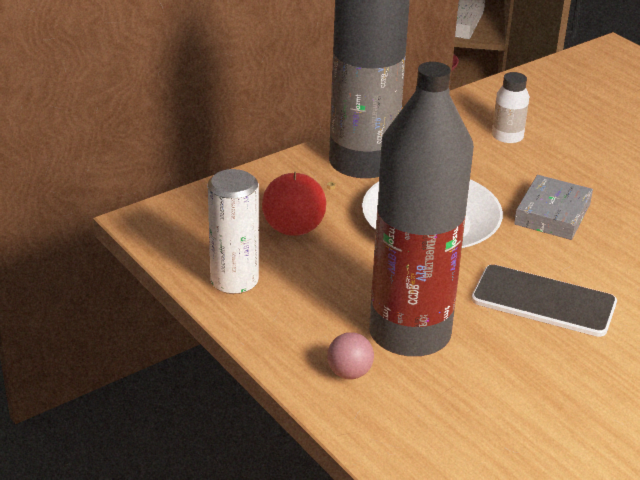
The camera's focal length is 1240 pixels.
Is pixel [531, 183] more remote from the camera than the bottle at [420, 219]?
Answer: yes
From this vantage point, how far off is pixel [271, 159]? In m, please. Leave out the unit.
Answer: 1.6
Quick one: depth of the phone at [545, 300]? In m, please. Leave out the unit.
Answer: 1.4
